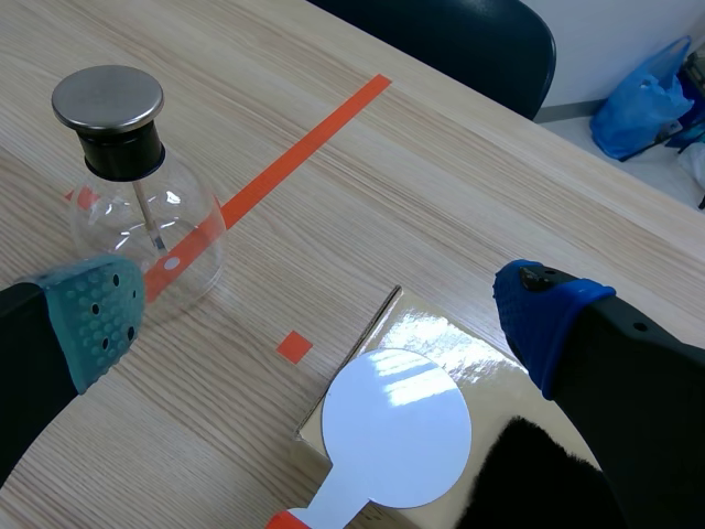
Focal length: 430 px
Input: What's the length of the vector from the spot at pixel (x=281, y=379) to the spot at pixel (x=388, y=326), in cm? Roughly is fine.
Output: Approximately 12 centimetres.
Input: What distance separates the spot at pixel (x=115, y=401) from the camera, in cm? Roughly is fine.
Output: Approximately 28 centimetres.
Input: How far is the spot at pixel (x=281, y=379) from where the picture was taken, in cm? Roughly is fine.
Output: Approximately 30 centimetres.
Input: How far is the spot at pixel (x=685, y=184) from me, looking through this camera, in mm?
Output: Approximately 1673 millimetres.
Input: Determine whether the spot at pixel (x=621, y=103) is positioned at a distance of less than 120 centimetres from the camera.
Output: No.
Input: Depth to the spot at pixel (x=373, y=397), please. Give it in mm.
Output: Approximately 201 millimetres.
